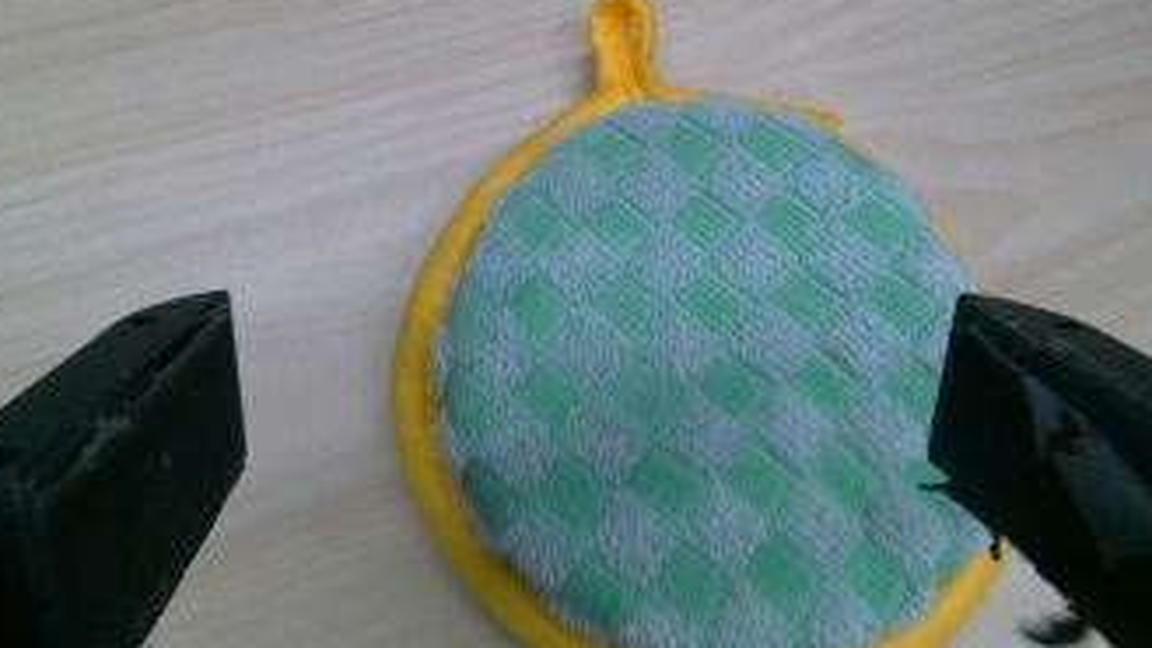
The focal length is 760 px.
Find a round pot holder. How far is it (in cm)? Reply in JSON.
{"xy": [695, 278], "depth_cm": 14.2}
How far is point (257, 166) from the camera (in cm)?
17.9
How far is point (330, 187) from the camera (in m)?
0.178
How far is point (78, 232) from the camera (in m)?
0.174
